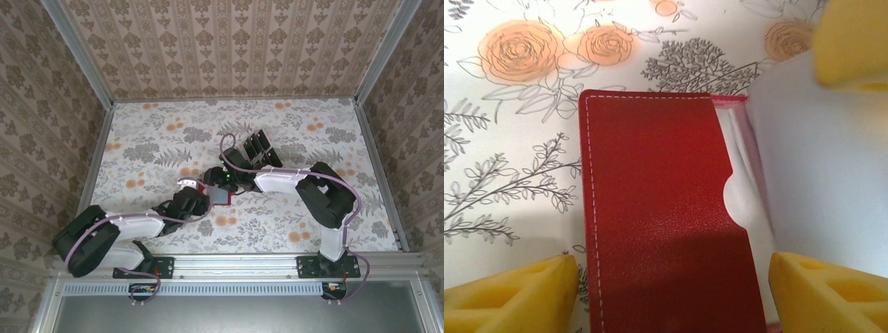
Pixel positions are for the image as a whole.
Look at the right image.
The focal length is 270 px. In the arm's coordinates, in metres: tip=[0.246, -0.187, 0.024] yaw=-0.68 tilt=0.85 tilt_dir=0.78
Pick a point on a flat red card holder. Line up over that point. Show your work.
Flat red card holder: pixel (659, 222)
Going straight down, the gripper lands at: (673, 265)
Gap right in the image: about -0.006 m
Gap up in the image: about 0.015 m
Image right, in the arm's axes = (cos(yaw), sin(yaw)) = (cos(-0.68), sin(-0.68)) = (0.778, -0.629)
Image up, in the arm's axes = (-sin(yaw), cos(yaw)) = (0.629, 0.778)
Move = gap right * image right + gap up * image up = -0.006 * (0.778, -0.629) + 0.015 * (0.629, 0.778) = (0.005, 0.015) m
New position = tip + move = (0.246, -0.187) + (0.005, 0.015) = (0.251, -0.172) m
Distance to move = sqrt(0.005^2 + 0.015^2) = 0.016 m
Lined up to begin with (within 0.02 m)? 0.016 < 0.02, so yes
